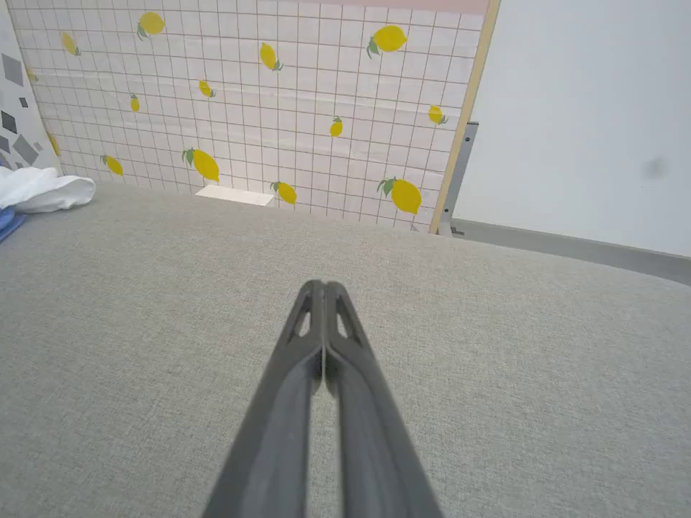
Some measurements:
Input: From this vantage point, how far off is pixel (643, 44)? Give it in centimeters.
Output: 83cm
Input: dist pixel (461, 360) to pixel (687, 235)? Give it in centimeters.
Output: 114cm
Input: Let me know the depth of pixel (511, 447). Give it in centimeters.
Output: 23cm
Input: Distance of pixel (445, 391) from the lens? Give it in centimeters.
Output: 26cm
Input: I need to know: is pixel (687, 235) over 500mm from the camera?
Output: Yes
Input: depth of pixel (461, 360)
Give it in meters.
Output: 0.29m
